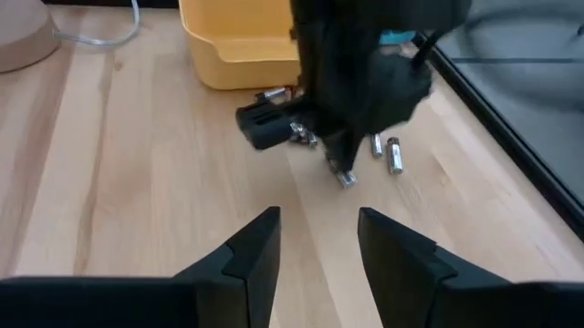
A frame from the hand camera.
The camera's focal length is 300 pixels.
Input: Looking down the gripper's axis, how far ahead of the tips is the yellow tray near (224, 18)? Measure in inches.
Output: Around 14 in.
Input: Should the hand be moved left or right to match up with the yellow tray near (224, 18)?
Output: Left.
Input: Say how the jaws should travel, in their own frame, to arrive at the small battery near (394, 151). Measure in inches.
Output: Right by 4 in / down by 2 in / forward by 9 in.
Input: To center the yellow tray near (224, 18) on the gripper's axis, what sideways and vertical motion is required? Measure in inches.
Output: Left by 4 in / up by 4 in.
